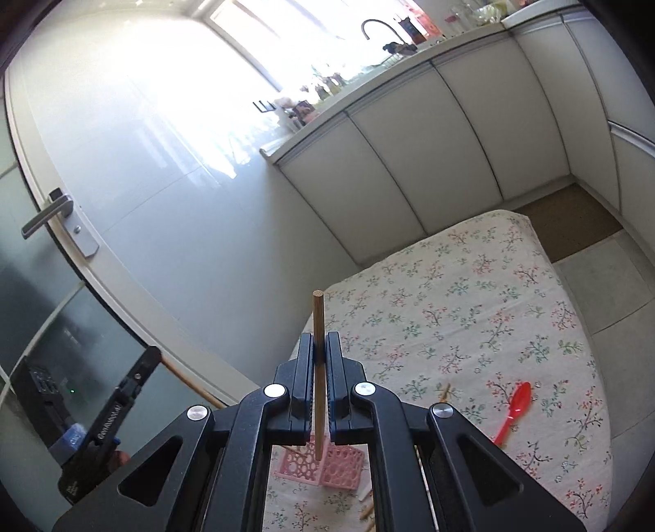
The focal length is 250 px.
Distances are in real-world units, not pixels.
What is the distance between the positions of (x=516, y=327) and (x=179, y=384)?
611 mm

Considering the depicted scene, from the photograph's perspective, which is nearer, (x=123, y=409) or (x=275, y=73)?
(x=123, y=409)

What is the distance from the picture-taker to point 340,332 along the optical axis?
59.8 cm

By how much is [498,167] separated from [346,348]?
921 millimetres

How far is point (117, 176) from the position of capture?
491mm

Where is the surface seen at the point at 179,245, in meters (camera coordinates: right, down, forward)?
(-0.389, -0.085, 0.617)

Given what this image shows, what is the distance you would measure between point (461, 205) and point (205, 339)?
42.17 inches

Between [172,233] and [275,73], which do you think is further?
[275,73]

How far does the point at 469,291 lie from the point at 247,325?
59.1cm

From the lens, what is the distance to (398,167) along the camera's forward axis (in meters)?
0.916

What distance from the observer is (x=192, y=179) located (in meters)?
0.704

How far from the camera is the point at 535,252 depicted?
352 millimetres

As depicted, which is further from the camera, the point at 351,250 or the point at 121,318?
the point at 351,250

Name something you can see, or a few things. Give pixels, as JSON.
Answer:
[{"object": "paler round chopstick", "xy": [317, 327]}]

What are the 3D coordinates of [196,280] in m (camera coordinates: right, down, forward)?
(-0.338, 0.012, 0.631)

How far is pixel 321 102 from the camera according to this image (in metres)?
1.295

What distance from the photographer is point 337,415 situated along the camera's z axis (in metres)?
0.074

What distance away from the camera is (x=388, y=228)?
3.677 feet
